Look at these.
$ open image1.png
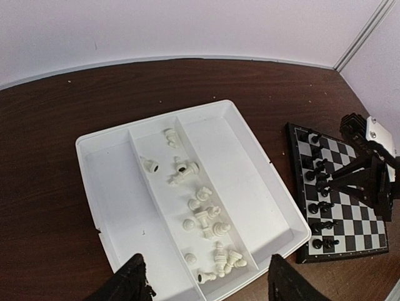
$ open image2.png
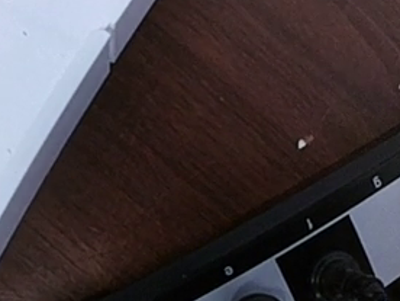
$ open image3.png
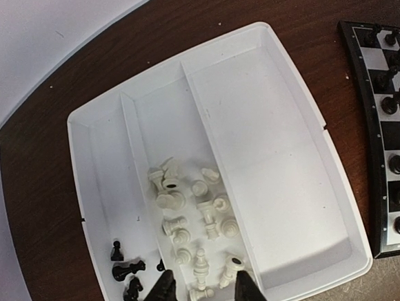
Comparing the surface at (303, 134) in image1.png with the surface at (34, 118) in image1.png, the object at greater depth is the surface at (303, 134) in image1.png.
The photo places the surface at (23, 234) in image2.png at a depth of one hundred sixty-two millimetres.
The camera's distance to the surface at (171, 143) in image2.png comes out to one hundred seventy-five millimetres.
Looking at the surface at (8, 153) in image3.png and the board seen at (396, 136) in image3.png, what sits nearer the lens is the board seen at (396, 136) in image3.png.
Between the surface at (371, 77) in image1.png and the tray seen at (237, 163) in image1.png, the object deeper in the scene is the surface at (371, 77) in image1.png.
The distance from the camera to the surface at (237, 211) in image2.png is one hundred seventy-seven millimetres.
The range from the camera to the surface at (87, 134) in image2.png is one hundred seventy millimetres.
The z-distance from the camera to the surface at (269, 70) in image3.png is two hundred fifty millimetres.
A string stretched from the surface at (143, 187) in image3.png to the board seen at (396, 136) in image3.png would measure two hundred seventy-four millimetres.
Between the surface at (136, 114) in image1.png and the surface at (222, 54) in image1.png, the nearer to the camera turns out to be the surface at (136, 114) in image1.png.
